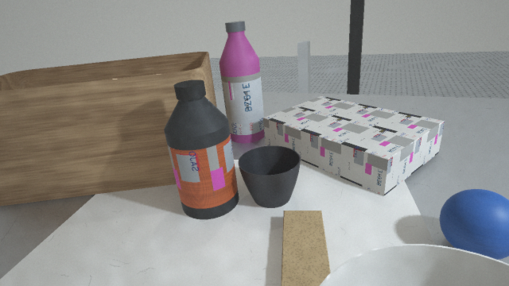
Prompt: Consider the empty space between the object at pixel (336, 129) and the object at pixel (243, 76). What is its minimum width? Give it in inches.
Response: ~1 inch

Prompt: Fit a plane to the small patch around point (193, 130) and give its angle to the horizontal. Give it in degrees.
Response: ~54 deg

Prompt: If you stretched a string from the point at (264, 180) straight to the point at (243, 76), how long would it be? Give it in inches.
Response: ~8 inches

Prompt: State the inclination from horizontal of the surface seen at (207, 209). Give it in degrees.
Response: ~89 deg

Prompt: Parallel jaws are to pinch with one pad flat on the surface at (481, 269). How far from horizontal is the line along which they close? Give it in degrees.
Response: ~3 deg

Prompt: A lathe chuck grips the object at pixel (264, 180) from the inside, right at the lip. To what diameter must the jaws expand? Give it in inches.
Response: ~3 inches

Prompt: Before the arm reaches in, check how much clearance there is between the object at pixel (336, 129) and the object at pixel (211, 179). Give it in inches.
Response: ~4 inches

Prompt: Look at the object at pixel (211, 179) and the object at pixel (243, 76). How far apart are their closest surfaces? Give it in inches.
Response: ~5 inches

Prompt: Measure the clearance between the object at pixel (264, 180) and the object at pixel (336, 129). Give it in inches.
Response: ~2 inches

